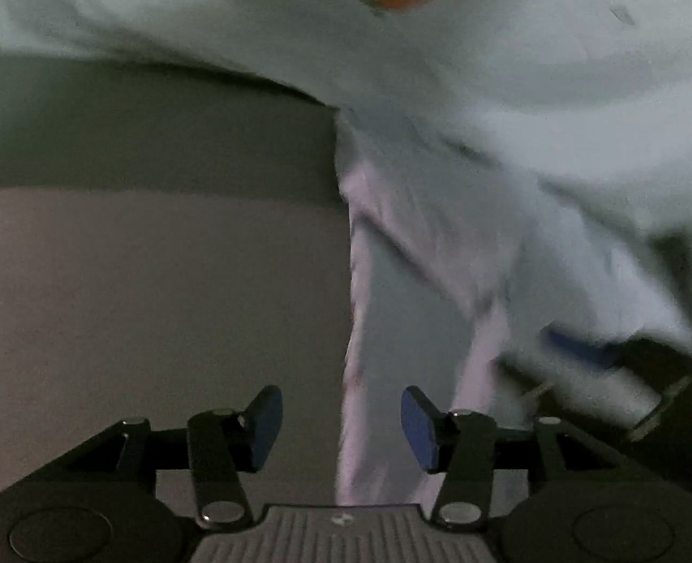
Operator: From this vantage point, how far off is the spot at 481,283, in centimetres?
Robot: 35.6 centimetres
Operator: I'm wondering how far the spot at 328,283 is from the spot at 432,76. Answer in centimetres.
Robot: 31.2 centimetres
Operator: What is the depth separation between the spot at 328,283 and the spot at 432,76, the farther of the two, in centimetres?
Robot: 14.8 centimetres
